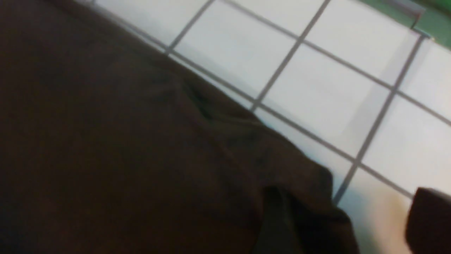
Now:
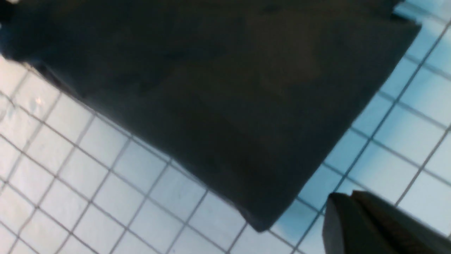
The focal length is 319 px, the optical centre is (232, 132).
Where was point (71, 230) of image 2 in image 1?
out of view
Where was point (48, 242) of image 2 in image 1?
out of view
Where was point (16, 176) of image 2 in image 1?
out of view
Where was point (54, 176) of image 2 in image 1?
out of view
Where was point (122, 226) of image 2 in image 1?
out of view
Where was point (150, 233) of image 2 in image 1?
out of view
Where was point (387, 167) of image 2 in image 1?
out of view
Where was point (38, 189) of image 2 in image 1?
out of view
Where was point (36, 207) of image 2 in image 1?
out of view
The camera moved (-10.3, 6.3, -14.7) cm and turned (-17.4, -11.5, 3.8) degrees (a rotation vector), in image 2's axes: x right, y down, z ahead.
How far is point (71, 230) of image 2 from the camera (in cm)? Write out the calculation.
In image 1: out of view, so can't triangulate
Depth ≈ 32.8 cm
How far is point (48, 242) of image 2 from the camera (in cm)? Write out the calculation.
In image 1: out of view, so can't triangulate
Depth ≈ 33.3 cm
